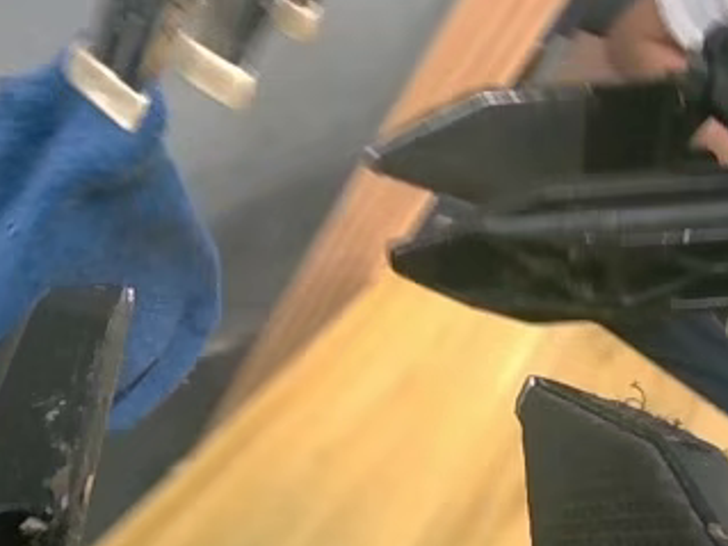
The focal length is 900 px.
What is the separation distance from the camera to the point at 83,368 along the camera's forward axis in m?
0.074

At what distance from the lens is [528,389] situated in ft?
0.357

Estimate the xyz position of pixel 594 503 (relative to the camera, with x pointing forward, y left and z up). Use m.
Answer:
(0.088, -0.022, -0.022)

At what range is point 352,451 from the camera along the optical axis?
46.7cm

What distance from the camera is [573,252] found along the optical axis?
0.170m

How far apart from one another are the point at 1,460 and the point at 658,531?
0.054 metres

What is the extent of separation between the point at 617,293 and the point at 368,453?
0.309 metres

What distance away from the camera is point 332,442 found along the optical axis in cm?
46.8

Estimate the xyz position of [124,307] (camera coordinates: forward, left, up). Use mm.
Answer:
(93, 25, -4)

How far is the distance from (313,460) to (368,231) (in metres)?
0.190

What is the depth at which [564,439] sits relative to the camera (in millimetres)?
98

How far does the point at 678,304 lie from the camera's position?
180mm

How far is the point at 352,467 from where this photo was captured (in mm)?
457

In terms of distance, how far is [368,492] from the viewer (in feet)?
1.459

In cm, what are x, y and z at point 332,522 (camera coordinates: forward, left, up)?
(42.4, 1.6, -11.9)

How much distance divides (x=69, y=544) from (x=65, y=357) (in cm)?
1.8
